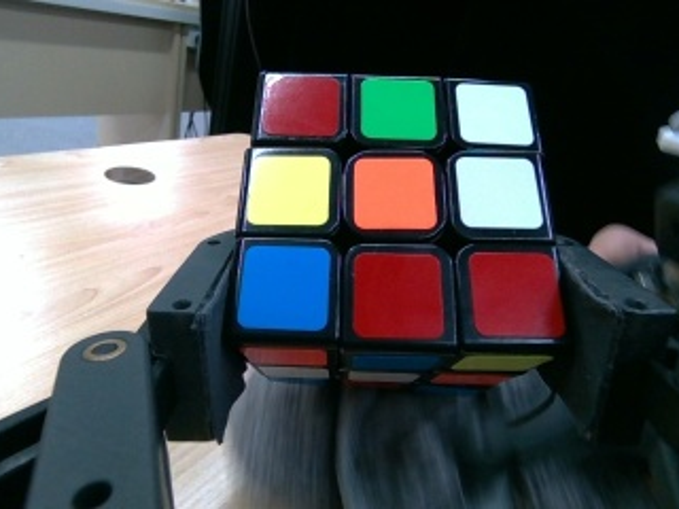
I need to know: is the surface at (54, 111) over 710 mm from the camera? (yes/no)
Yes
Given the cube @ (397, 227) and the surface at (219, 45), return the one closer to the camera.
The cube @ (397, 227)
What's the distance from my viewpoint to the surface at (15, 406)? No need to be exact.
About 219 mm
How far away does the surface at (5, 113) sit from the point where this was shot? No need to be exact.
About 1382 mm
What's the z-distance of the surface at (13, 98) from the camera? No need to be exact.
About 1383 mm
distance from the surface at (15, 406) to the cube @ (397, 227)? No need to be exact.
About 226 mm
